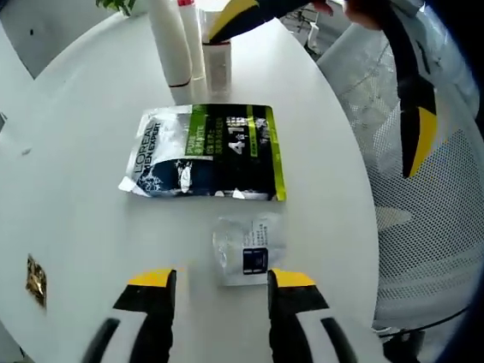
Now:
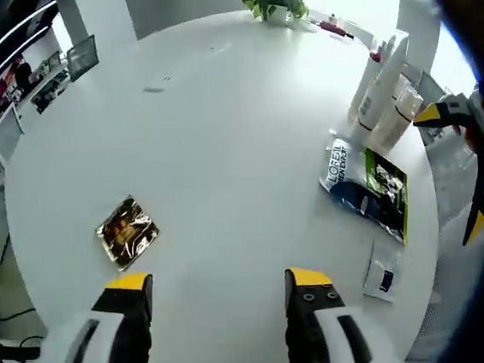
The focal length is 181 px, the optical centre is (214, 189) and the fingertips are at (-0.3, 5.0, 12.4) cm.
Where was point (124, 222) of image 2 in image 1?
[33, 275]
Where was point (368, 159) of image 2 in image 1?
[196, 118]
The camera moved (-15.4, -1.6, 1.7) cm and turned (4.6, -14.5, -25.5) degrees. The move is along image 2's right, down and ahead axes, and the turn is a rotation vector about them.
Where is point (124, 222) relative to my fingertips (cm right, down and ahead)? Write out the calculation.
Same point in image 1: (33, 275)
Lens distortion: too large to triangulate
Depth by eye ~ 17.7 cm
Right of the camera ~ -9.7 cm
Down from the camera ~ 3.5 cm
From the fingertips = (right, down, depth) - fingertips = (-9.7, 3.5, 17.7) - (-0.3, 5.0, 12.4) = (-9.4, -1.5, 5.3) cm
Is that point where the fingertips would close? no
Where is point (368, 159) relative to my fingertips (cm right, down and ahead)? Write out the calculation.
Same point in image 1: (196, 118)
Lens distortion: too large to triangulate
Depth by eye ~ 18.0 cm
Right of the camera ~ 21.3 cm
Down from the camera ~ -4.2 cm
From the fingertips = (right, down, depth) - fingertips = (21.3, -4.2, 18.0) - (-0.3, 5.0, 12.4) = (21.6, -9.2, 5.6) cm
Is that point where the fingertips would close? no
